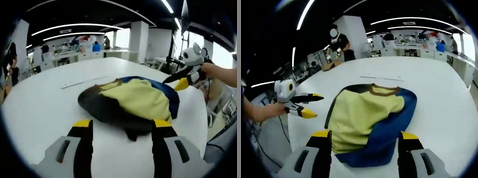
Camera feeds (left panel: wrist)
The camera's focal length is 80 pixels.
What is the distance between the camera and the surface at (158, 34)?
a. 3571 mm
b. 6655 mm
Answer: a
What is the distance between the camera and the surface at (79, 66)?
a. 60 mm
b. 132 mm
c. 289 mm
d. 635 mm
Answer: d
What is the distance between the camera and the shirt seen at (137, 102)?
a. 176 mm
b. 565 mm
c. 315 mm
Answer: a
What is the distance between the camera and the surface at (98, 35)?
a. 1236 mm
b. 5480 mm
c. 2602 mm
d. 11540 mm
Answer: b
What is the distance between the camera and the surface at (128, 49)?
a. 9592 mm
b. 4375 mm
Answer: b
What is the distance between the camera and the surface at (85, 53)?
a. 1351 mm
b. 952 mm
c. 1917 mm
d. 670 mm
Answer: c
